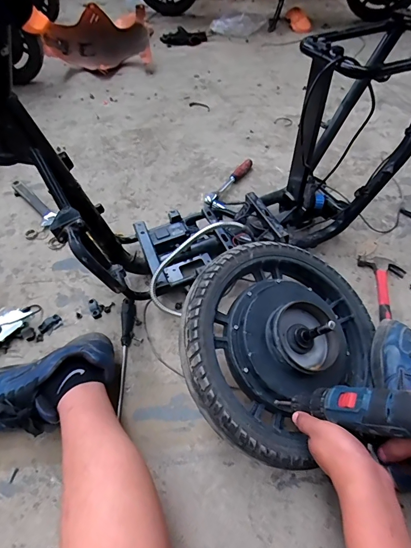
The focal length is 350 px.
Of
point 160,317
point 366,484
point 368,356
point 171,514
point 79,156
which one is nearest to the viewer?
point 366,484

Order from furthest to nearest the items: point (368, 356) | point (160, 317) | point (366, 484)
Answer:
point (160, 317) → point (368, 356) → point (366, 484)

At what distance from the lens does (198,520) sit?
20.79 inches

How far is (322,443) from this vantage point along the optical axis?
1.281 feet

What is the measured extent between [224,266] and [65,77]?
4.626ft

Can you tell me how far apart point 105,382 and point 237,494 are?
289 millimetres

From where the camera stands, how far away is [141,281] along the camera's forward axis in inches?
32.94

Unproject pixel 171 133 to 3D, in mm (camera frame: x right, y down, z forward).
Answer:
(-119, -486, 1239)

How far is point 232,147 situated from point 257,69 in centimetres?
58.3

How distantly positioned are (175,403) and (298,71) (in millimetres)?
1410

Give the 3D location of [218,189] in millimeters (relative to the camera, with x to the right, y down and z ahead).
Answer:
(38, -251, 1054)

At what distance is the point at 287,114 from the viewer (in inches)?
51.03

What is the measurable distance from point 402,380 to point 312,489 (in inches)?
8.96

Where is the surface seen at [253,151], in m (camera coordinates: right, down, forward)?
(0.158, -0.396, 1.156)

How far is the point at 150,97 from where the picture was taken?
1.41 m

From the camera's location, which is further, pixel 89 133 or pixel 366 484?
pixel 89 133

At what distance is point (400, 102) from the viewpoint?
1.36 metres

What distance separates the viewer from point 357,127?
120.6 cm

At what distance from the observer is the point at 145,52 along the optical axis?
150.8 cm

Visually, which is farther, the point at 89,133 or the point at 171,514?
the point at 89,133

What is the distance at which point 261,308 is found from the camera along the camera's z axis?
0.58 metres

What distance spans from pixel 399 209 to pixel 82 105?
3.918 feet

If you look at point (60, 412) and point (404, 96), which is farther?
point (404, 96)
